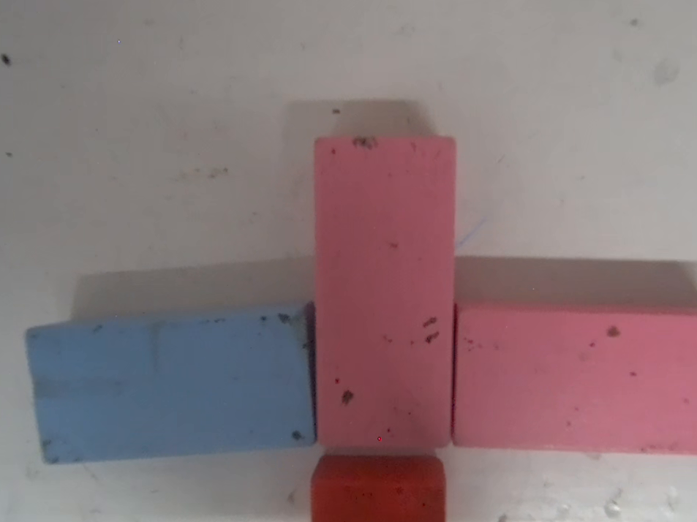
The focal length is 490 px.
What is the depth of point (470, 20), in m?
0.107
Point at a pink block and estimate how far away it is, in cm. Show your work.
Pixel: (385, 182)
Endpoints: (315, 293), (453, 293)
Size in the image = 453 - 315 = 138 px
Actual size ≈ 2.8 cm
Depth = focal length * actual size / size in the image = 490 * 2.8 / 138 = 9.9 cm
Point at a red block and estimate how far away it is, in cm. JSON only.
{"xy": [375, 499], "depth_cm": 10.6}
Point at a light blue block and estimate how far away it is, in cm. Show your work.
Pixel: (146, 386)
Endpoints: (34, 396), (310, 374)
Size in the image = sqrt((310 - 34)^2 + (396 - 374)^2) = 277 px
Actual size ≈ 5.9 cm
Depth = focal length * actual size / size in the image = 490 * 5.9 / 277 = 10.4 cm
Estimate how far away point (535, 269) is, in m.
0.113
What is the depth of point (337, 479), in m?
0.107
